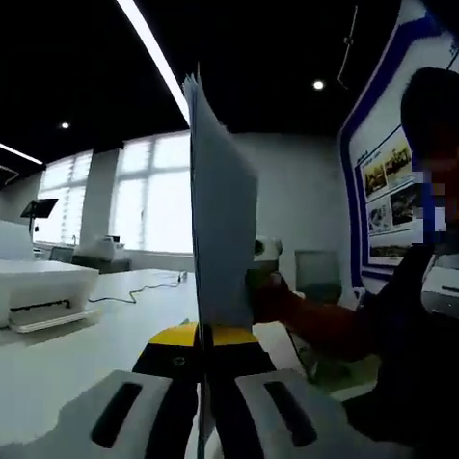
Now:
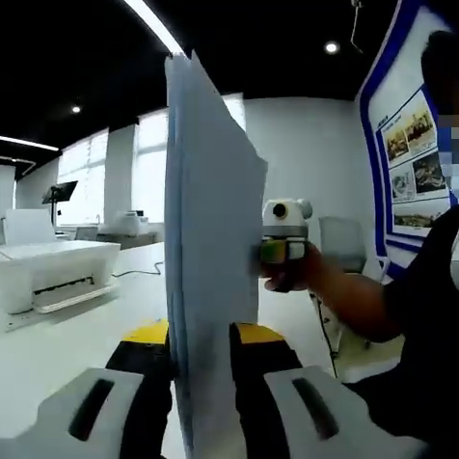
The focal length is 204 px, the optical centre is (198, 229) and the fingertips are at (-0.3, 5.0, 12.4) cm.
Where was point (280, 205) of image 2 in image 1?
[258, 242]
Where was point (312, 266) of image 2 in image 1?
[285, 299]
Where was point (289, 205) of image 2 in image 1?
[266, 242]
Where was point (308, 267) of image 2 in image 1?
[284, 302]
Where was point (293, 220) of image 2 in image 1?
[269, 255]
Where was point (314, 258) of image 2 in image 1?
[286, 291]
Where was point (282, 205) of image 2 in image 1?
[259, 242]
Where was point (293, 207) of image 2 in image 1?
[269, 244]
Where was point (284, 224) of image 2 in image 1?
[262, 259]
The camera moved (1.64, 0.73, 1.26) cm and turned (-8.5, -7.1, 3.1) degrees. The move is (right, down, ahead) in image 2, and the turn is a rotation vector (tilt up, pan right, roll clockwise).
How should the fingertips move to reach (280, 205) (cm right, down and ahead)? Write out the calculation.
In image 1: (258, 242)
Lens distortion: too large to triangulate
Depth ~ 31.1 cm
Right of the camera ~ 13.3 cm
Down from the camera ~ -3.8 cm
Offset = (right, down, depth) - fingertips = (13.3, -3.8, 31.1) - (-0.3, 5.0, 12.4) = (13.6, -8.8, 18.7) cm
Between the fingers? no
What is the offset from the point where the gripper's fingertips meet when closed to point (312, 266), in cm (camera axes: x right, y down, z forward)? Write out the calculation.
In image 1: (285, 299)
Lens distortion: too large to triangulate
Depth ~ 30.0 cm
Right of the camera ~ 19.3 cm
Down from the camera ~ 6.3 cm
Offset = (right, down, depth) - fingertips = (19.3, 6.3, 30.0) - (-0.3, 5.0, 12.4) = (19.6, 1.3, 17.6) cm
Between the fingers? no
